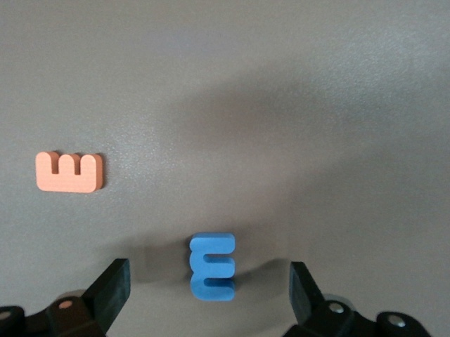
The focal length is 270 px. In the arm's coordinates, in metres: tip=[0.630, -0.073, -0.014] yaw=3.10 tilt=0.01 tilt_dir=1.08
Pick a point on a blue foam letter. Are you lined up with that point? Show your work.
Blue foam letter: pixel (211, 284)
Where the gripper would land: (210, 274)
Offset right in the image ≈ 0.002 m
Offset up in the image ≈ 0.000 m
Image right, in the arm's axes = (cos(yaw), sin(yaw)) = (cos(3.10), sin(3.10)) = (-0.999, 0.042)
Image up, in the arm's axes = (-sin(yaw), cos(yaw)) = (-0.042, -0.999)
Move = offset right × image right + offset up × image up = 0.002 × (-0.999, 0.042) + 0.000 × (-0.042, -0.999) = (-0.002, 0.000) m
Goal = tip + move = (0.630, -0.073) + (-0.002, 0.000) = (0.628, -0.073) m
Length of the move = √((-0.002)² + 0.000²) = 0.002 m
Lined up (within 0.02 m)? 0.002 < 0.02, so yes
